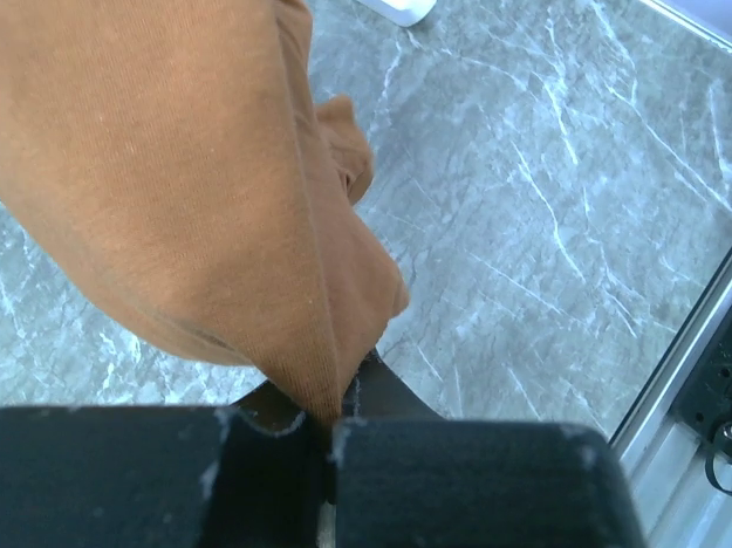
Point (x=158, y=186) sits 3.0 in from the camera.
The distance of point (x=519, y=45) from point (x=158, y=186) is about 17.2 in.
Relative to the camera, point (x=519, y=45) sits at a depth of 16.7 in.
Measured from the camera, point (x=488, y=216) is 14.7 in away.
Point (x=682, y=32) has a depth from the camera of 17.0 in.
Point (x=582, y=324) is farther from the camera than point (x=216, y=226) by 10.8 in.
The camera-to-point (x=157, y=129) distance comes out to 3.0 in.
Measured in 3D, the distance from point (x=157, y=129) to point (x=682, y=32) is 20.9 in.
